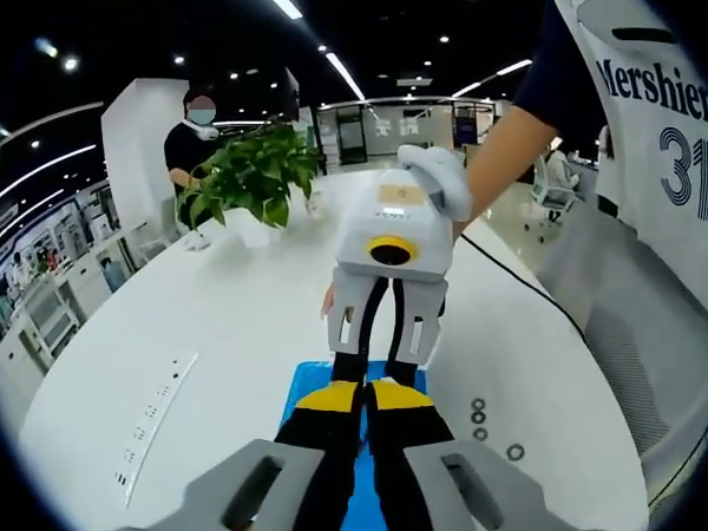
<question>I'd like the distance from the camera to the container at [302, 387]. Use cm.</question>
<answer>21.8 centimeters</answer>
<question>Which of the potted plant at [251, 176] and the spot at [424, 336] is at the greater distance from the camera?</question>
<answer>The potted plant at [251, 176]</answer>
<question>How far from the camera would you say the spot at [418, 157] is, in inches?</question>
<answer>5.7 inches</answer>
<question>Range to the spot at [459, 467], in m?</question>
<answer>0.044 meters</answer>
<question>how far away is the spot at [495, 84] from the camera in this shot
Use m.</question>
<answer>3.732 meters</answer>
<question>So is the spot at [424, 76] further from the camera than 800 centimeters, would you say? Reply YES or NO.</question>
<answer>NO</answer>
